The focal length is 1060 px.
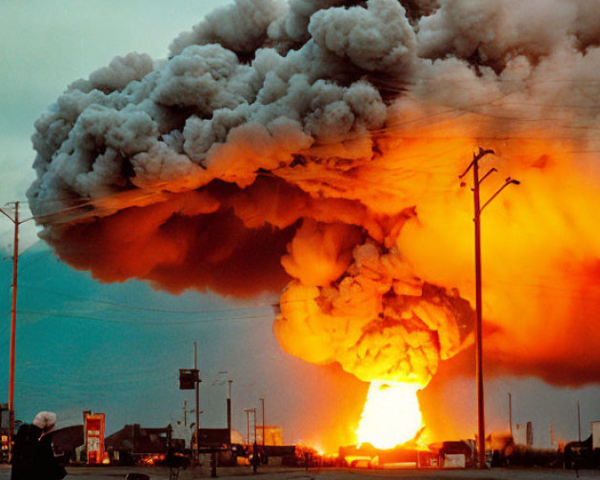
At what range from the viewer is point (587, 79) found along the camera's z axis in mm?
42700

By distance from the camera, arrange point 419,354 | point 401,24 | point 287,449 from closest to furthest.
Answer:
point 401,24, point 419,354, point 287,449

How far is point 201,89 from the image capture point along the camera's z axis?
45.9 m

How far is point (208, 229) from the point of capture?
55.6 m

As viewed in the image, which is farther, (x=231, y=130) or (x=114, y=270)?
(x=114, y=270)

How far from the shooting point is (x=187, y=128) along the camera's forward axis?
45.0m

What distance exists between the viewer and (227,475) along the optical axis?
129 ft

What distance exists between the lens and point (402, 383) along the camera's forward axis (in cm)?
5083

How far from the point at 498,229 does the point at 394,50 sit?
990cm

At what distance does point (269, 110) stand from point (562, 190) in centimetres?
1260

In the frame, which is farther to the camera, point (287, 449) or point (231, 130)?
point (287, 449)

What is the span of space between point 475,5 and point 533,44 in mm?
3109

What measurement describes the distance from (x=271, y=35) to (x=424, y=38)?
28.8 ft

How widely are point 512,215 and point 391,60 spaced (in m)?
9.16

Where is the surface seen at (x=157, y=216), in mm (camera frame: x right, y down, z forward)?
(-6859, -1126, 50748)

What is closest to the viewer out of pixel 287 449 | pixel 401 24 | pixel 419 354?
pixel 401 24

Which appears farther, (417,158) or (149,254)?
(149,254)

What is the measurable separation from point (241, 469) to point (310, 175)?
13591mm

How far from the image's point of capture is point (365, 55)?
4230 cm

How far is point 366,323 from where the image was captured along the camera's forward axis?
4992 cm

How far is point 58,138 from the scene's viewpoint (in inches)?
2043

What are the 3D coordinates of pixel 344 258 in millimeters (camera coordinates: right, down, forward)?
(2136, 894, 51053)

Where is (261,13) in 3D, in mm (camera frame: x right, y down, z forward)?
(-1863, -10918, 50931)
